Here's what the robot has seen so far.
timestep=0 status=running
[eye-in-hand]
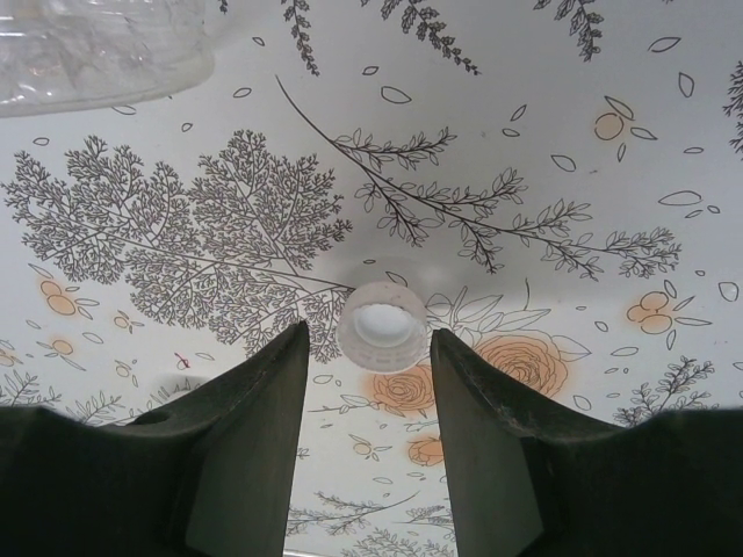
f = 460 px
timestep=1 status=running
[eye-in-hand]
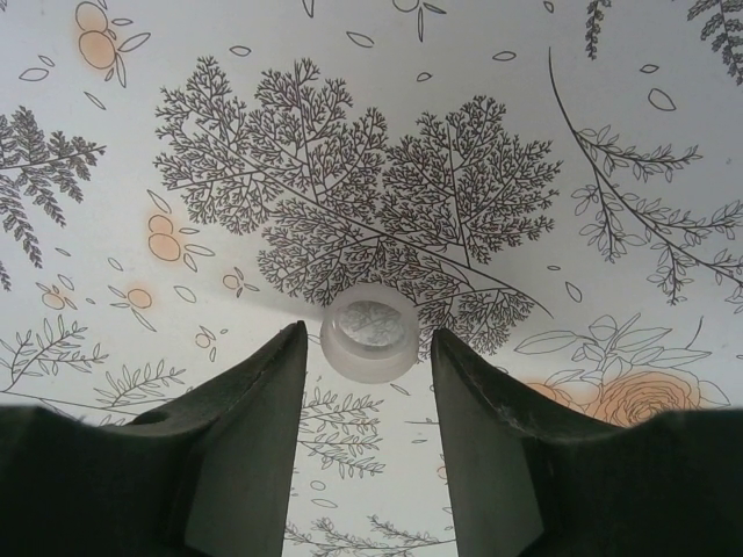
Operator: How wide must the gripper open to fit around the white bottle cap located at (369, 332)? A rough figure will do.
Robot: 33 mm
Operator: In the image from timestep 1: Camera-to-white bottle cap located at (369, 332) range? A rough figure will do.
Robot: 151 mm
